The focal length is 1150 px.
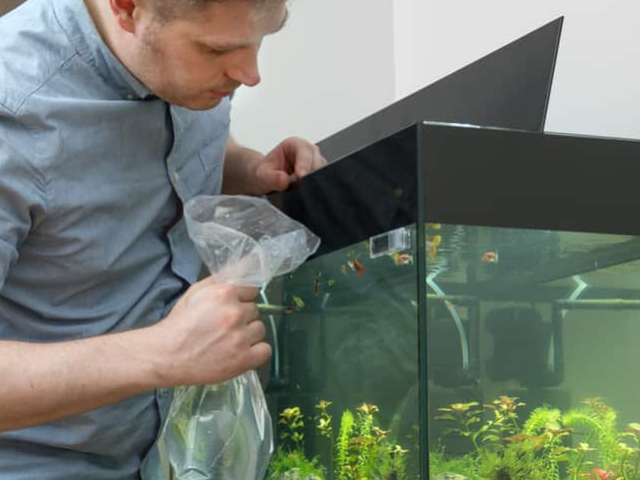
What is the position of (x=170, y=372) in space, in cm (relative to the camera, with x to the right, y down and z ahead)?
(-17, 15, 136)

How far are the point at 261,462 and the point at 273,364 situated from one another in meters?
0.26

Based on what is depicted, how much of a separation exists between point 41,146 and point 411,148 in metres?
0.48

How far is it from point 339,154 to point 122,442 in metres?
0.90

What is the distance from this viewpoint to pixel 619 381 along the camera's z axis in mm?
1647

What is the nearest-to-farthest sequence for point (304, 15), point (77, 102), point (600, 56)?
point (77, 102) < point (600, 56) < point (304, 15)

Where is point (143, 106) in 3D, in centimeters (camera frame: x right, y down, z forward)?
(-24, -18, 156)

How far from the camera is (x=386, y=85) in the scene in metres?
3.01

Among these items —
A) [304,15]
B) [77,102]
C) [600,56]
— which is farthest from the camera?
[304,15]

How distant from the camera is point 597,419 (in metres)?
1.62

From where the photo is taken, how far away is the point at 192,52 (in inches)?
57.8

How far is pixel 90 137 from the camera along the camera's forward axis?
1508mm

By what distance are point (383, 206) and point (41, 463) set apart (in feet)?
1.88

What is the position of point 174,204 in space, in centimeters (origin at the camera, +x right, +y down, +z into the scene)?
(-21, -5, 165)

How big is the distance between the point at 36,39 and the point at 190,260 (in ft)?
1.22

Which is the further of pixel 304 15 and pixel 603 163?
pixel 304 15

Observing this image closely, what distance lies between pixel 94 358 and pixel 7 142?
0.28 meters

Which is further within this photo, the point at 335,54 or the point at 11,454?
the point at 335,54

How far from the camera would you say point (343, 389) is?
5.74ft

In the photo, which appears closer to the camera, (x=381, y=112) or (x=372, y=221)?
(x=372, y=221)

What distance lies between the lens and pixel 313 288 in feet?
6.07

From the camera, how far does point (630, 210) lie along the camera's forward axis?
1.66 metres

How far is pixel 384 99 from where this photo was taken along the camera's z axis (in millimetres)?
2998
